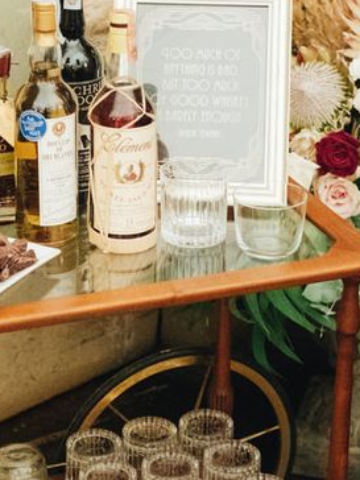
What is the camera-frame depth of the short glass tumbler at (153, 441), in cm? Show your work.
Edge pixels: (122, 440), (177, 440)
Real size parallel to the image plane ≈ 8.5 cm
Size in pixels = 177 - 122 = 55 px
Focal length ≈ 1360 px
Distance from the camera = focal length × real size / size in pixels = 1360 × 8.5 / 55 = 210.2 cm
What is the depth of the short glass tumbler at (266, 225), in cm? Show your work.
Edge pixels: (290, 178), (290, 259)
Real size parallel to the image plane ≈ 10.4 cm
Size in pixels = 259 - 178 = 81 px
Distance from the camera = focal length × real size / size in pixels = 1360 × 10.4 / 81 = 174.6 cm
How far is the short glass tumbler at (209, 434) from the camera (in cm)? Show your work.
Edge pixels: (177, 433), (233, 433)
Real size parallel to the image plane ≈ 8.7 cm
Size in pixels = 233 - 177 = 56 px
Distance from the camera = focal length × real size / size in pixels = 1360 × 8.7 / 56 = 211.3 cm
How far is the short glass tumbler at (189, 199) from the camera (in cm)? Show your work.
Edge pixels: (193, 159), (193, 250)
Real size parallel to the image plane ≈ 11.8 cm
Size in pixels = 250 - 159 = 91 px
Distance from the camera = focal length × real size / size in pixels = 1360 × 11.8 / 91 = 176.4 cm
